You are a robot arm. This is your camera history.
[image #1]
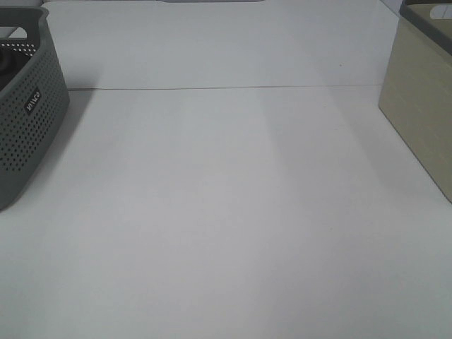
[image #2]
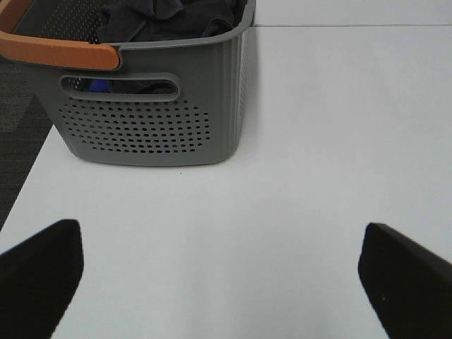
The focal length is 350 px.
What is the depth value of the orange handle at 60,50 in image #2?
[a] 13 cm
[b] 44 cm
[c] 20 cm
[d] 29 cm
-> d
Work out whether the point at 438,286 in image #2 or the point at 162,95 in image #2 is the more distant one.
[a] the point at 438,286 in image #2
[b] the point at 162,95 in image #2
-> b
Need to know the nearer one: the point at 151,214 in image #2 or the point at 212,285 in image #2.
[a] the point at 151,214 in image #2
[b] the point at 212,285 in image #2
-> b
